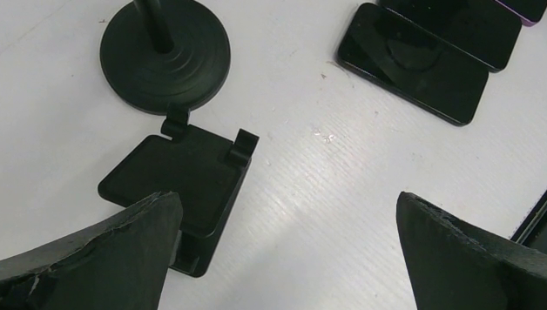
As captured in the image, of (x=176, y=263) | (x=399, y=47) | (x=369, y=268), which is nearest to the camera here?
(x=176, y=263)

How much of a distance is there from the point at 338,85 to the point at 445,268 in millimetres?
274

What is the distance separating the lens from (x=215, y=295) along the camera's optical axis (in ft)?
1.037

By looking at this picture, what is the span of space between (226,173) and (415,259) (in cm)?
15.2

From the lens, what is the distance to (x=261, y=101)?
1.145ft

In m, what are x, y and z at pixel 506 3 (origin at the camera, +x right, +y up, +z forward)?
(0.242, 0.157, 0.379)

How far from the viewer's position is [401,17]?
0.367 metres

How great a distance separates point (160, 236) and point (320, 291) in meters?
0.224

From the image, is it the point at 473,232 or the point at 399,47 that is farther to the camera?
the point at 399,47

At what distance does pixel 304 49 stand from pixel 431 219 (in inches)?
10.94

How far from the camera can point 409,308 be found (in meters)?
0.325

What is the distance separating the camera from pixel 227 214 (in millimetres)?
326

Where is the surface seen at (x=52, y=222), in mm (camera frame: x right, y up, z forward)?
(-182, -56, 318)

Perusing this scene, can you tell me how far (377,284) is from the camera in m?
0.327

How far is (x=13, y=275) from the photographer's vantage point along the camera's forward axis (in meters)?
0.069

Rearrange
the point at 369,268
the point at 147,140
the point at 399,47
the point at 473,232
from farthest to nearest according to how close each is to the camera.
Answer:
the point at 399,47 → the point at 369,268 → the point at 147,140 → the point at 473,232

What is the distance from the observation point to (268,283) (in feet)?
1.053

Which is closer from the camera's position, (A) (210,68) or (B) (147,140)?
(B) (147,140)

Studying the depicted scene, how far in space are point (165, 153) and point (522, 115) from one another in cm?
34.1

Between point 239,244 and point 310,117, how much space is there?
0.130 m

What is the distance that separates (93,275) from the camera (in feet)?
0.290

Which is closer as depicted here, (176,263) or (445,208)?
(176,263)

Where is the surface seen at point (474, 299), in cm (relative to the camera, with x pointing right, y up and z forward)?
(4.6, -3.3, 8.5)
